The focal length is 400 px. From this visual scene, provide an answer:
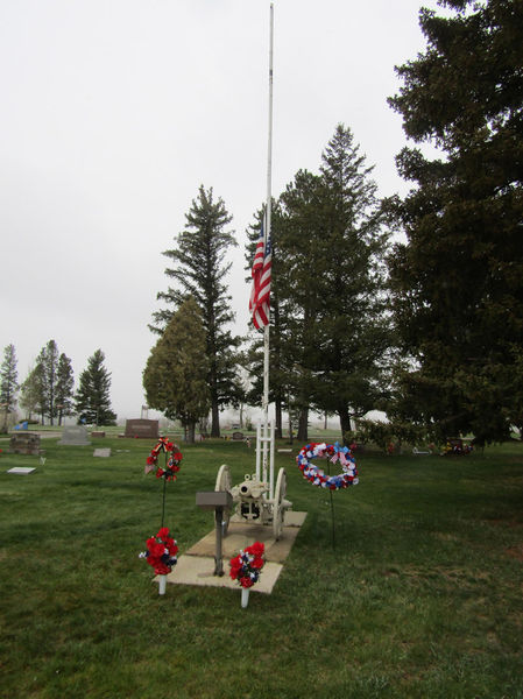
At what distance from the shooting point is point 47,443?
21453 mm

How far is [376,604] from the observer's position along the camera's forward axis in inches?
186

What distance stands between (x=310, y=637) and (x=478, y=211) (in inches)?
294

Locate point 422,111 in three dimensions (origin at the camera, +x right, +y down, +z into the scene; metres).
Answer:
(3.58, -5.31, 8.98)

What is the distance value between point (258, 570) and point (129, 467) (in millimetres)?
10229

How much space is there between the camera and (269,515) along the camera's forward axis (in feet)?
24.2

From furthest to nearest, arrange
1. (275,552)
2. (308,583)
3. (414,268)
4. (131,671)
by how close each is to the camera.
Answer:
(414,268) → (275,552) → (308,583) → (131,671)

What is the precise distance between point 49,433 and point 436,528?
31063 mm

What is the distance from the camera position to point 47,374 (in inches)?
2638

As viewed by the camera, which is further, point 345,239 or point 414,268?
point 345,239

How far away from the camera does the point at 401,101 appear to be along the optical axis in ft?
31.5

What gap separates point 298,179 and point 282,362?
12519 mm

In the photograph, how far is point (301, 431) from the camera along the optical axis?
2741 centimetres

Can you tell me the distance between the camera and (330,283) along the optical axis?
21047 mm

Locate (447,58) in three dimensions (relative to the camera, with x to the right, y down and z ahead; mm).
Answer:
(4079, -6360, 8820)

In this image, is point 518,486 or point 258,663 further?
point 518,486

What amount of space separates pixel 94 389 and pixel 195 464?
161ft

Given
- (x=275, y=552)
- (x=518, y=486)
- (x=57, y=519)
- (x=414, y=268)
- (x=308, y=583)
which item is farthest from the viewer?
(x=518, y=486)

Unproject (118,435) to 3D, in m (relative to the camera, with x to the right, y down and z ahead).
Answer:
(-11.59, 6.92, 32.59)

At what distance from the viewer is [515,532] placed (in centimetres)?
763

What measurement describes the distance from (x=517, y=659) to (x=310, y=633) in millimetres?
1905

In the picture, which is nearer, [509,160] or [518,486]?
[509,160]

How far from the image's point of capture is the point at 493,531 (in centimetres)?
771
